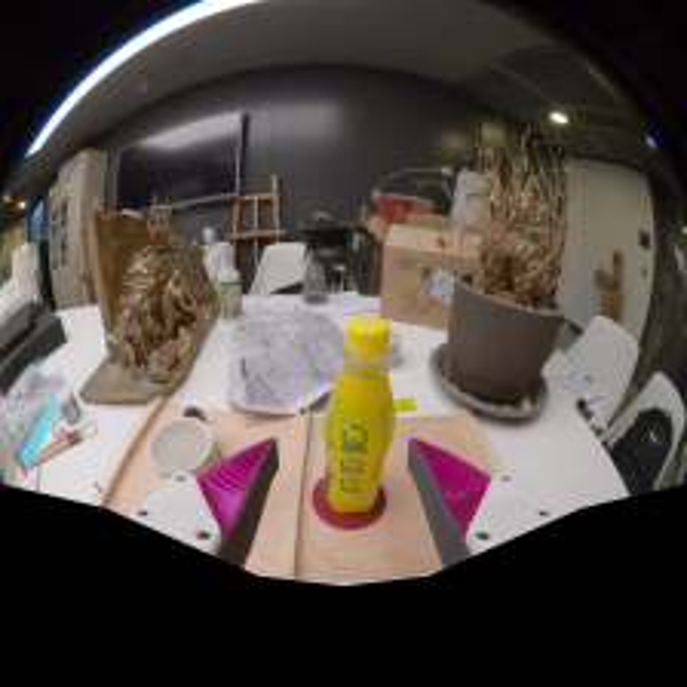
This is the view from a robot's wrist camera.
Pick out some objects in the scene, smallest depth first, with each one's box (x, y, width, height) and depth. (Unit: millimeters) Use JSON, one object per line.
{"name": "yellow bottle", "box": [325, 316, 71, 196], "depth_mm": 193}
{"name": "wooden tray", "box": [98, 405, 399, 178], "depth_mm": 220}
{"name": "red round coaster", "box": [313, 478, 73, 53], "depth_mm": 261}
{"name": "white cup", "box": [147, 417, 71, 55], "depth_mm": 274}
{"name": "gray plant pot", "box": [448, 279, 113, 126], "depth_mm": 379}
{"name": "bronze sculpture", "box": [80, 205, 138, 200], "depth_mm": 525}
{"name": "cardboard box", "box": [380, 224, 98, 107], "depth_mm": 678}
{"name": "white chair", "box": [248, 242, 59, 52], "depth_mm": 1685}
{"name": "cardboard box", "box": [374, 193, 58, 31], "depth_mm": 1746}
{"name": "wooden easel", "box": [227, 175, 58, 95], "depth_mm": 2106}

